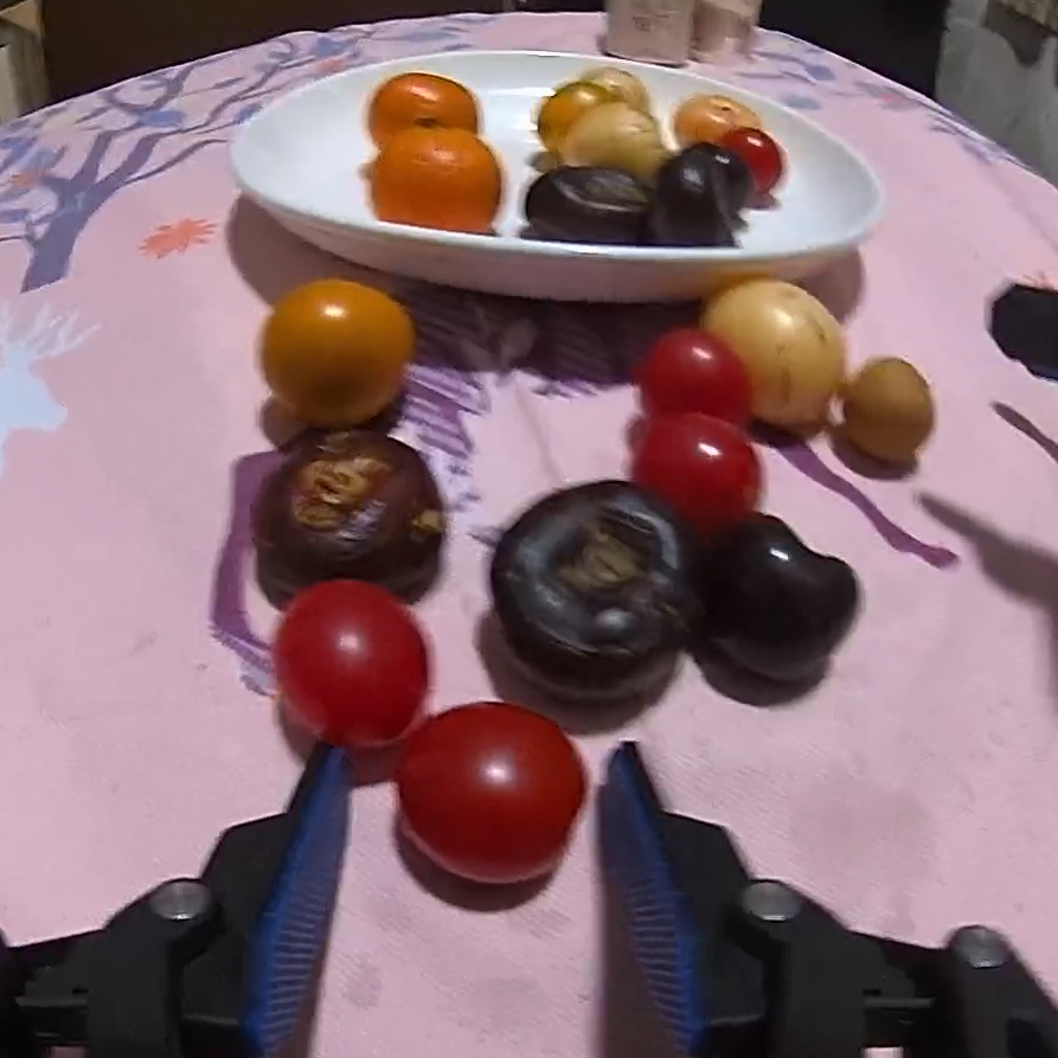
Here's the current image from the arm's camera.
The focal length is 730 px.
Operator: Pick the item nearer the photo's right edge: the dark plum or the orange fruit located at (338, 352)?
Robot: the dark plum
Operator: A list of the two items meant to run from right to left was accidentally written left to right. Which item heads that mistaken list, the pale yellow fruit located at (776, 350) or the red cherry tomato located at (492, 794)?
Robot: the red cherry tomato
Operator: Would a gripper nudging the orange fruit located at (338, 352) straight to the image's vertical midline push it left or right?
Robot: right
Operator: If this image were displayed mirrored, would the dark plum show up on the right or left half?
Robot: left
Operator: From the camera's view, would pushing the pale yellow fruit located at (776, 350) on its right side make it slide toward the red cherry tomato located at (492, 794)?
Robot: yes
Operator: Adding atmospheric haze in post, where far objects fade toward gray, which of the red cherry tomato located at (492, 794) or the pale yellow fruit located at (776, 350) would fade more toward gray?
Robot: the pale yellow fruit
